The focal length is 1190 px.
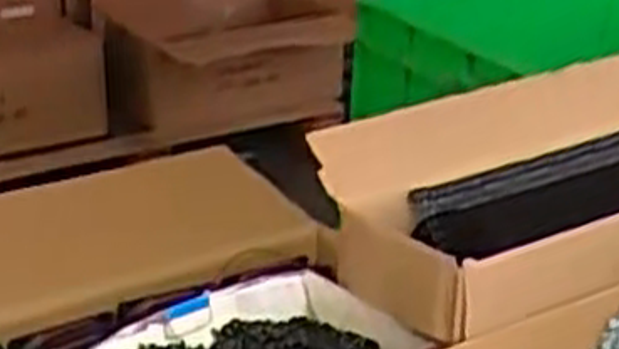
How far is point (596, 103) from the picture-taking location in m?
0.773

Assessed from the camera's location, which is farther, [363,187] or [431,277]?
[363,187]

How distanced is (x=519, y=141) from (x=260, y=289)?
18.7 cm

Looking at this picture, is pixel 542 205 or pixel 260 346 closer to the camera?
pixel 260 346

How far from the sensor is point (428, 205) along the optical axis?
2.258ft

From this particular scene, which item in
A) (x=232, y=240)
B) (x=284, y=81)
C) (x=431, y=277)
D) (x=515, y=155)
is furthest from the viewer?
(x=284, y=81)

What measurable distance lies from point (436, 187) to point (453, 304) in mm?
106

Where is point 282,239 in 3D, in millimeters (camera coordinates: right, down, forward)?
(-25, 61, 1116)

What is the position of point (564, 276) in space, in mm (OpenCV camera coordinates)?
(135, 54, 633)

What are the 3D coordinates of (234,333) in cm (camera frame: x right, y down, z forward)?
(-4.2, 8.8, 65.9)

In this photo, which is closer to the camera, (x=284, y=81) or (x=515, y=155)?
(x=515, y=155)

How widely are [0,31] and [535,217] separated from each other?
2020mm

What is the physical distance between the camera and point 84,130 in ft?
7.933

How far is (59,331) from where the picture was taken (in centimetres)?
94.9

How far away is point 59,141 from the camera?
2.428m

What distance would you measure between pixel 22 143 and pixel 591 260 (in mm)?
1954

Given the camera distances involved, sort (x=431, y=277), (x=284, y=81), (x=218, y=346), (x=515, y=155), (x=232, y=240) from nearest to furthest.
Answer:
(x=431, y=277) → (x=218, y=346) → (x=515, y=155) → (x=232, y=240) → (x=284, y=81)

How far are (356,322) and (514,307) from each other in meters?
0.099

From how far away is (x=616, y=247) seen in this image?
65.2 centimetres

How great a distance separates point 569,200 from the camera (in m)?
0.723

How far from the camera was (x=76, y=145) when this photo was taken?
7.844 feet

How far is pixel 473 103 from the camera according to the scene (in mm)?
734

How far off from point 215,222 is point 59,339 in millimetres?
207
